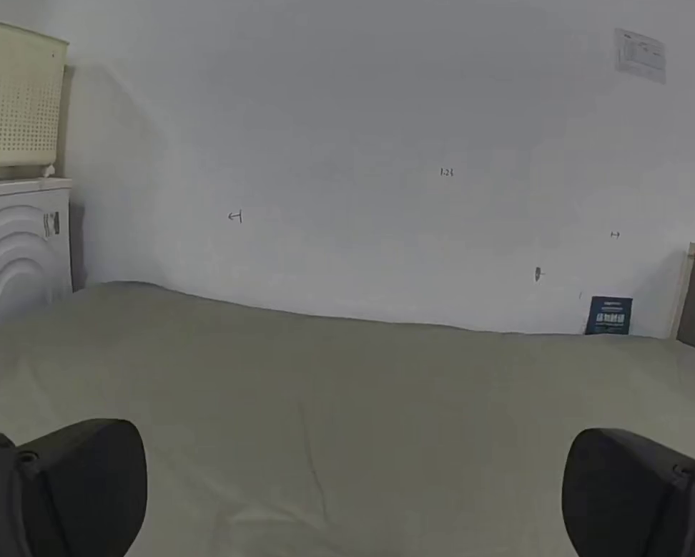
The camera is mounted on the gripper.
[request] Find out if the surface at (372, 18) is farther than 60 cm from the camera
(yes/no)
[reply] Yes
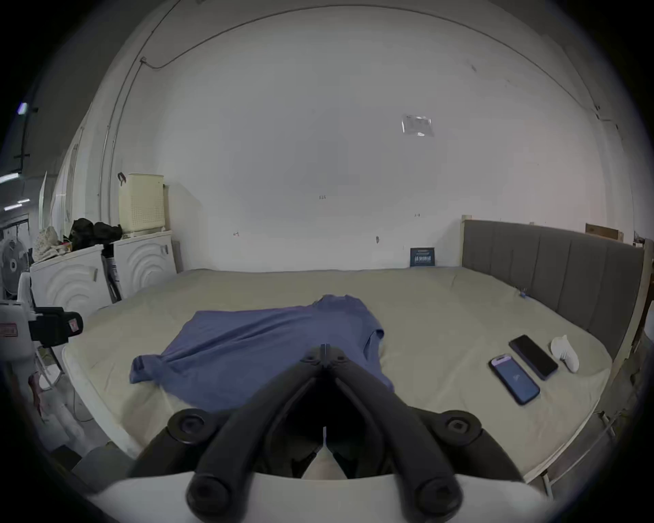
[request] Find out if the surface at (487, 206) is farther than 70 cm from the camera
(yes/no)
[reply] Yes
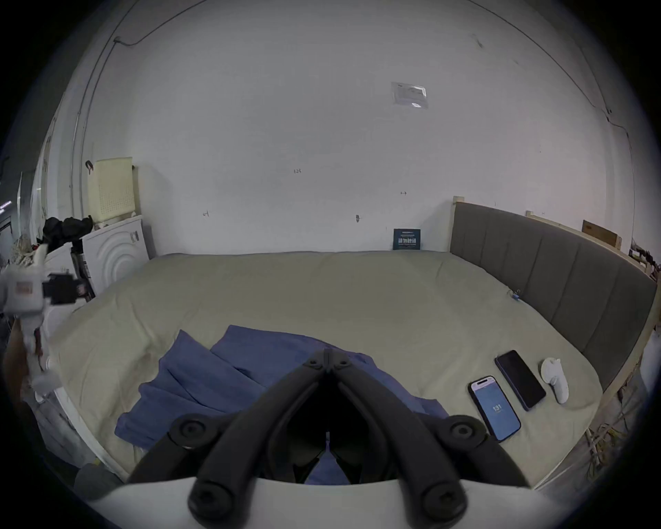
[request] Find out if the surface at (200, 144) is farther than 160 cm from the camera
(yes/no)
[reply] No
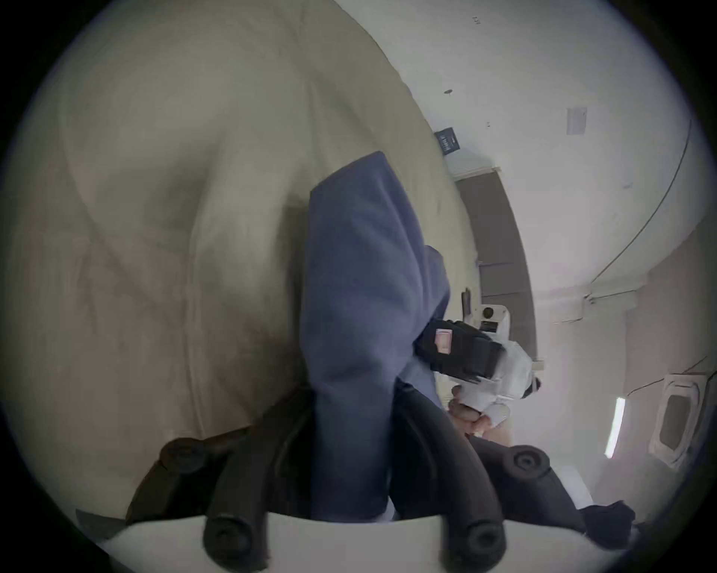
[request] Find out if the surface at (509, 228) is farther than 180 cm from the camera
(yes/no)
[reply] No
